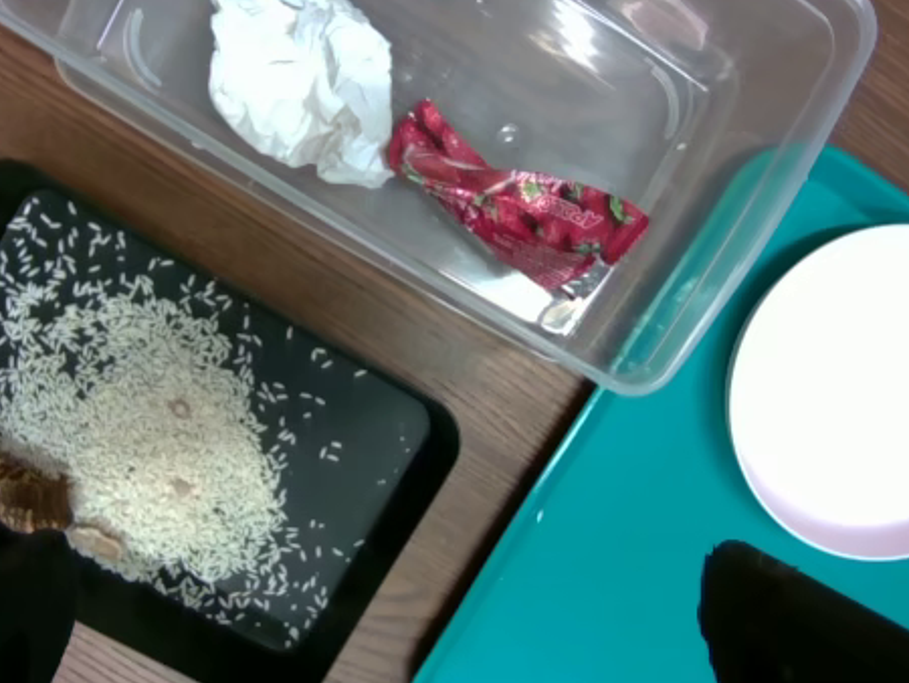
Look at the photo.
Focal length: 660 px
**Question:** What's the sideways correction so the jaws line up with the teal tray at (572,625)?
[A] right 0.104 meters
[B] left 0.104 meters
**Answer:** A

**Question:** What's the sideways correction so the jaws line up with the white tissue?
[A] right 0.042 meters
[B] left 0.042 meters
**Answer:** B

**Question:** What's the sideways correction so the jaws line up with the red wrapper?
[A] right 0.076 meters
[B] left 0.076 meters
**Answer:** A

**Question:** What's the sideways correction so the jaws line up with the black tray at (370,496)? Answer in m.
**Answer:** left 0.012 meters

**Question:** would 0.53 meters of forward travel leave the gripper short of the black tray at (370,496)
[A] No
[B] Yes
**Answer:** A

**Question:** gripper pushed 0.5 meters where it points... still short of the teal tray at (572,625)?
[A] No
[B] Yes
**Answer:** A

**Question:** What's the along-axis gap between the gripper tips and the white tissue?
[A] 0.261 meters
[B] 0.940 meters
[C] 0.495 meters
[D] 1.785 meters
**Answer:** A

**Question:** What's the along-axis gap between the gripper tips and the red wrapper?
[A] 0.329 meters
[B] 0.229 meters
**Answer:** B

